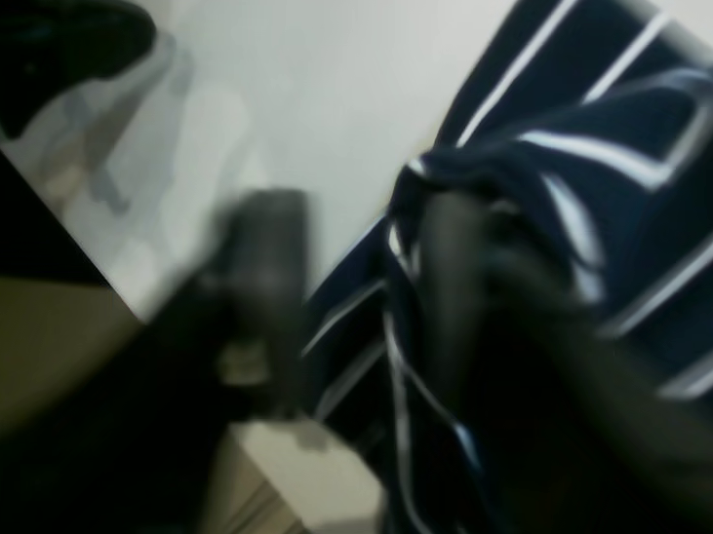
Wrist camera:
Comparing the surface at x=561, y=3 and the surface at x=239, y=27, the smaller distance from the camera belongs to the surface at x=561, y=3.
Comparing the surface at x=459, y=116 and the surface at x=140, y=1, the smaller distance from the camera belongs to the surface at x=459, y=116.
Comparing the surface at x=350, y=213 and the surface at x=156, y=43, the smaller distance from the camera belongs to the surface at x=350, y=213.
